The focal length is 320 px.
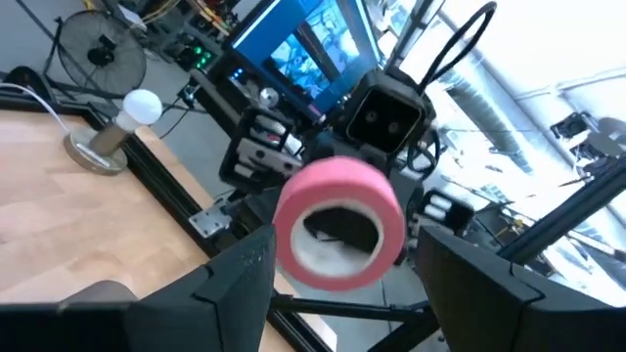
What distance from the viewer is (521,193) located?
4.054m

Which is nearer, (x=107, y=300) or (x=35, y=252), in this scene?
(x=107, y=300)

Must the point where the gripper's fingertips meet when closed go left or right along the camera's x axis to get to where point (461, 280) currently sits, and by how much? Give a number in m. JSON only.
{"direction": "right", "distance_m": 0.026}

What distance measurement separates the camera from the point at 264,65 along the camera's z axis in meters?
0.975

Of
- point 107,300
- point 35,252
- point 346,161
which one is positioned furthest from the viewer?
point 35,252

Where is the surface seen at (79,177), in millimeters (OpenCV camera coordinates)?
(-362, -3, 482)

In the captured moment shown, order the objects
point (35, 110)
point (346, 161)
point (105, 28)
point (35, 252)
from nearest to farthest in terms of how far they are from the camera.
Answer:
point (346, 161), point (35, 252), point (35, 110), point (105, 28)

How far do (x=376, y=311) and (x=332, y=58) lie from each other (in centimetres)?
88.6

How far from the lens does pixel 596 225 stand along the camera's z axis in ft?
11.192

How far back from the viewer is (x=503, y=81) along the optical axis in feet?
12.864

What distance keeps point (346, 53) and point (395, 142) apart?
1031 millimetres

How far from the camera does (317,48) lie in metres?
1.057

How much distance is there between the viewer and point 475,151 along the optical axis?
4.151 m

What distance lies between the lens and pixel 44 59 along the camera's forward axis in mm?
2167

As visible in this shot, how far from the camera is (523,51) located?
3434 millimetres

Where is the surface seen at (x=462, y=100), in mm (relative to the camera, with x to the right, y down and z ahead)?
(1891, -1021, 4070)

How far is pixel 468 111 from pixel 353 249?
14.703 feet

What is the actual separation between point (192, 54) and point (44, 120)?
15.503 ft

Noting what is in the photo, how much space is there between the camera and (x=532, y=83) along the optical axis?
3584 mm

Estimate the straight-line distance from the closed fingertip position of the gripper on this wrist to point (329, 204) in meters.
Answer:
0.029

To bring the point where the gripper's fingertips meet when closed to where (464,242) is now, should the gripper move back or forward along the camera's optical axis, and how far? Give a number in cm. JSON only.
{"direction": "back", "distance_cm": 2.1}

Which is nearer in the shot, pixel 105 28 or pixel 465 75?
pixel 105 28

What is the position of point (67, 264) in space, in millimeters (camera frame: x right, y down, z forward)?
(-296, 101, 373)

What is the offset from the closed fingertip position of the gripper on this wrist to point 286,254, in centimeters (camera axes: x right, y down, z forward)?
(-2.3, 1.5, 3.4)

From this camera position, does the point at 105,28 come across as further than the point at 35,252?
Yes

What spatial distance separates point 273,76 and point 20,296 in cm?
86.7

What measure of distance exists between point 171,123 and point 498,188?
13.082ft
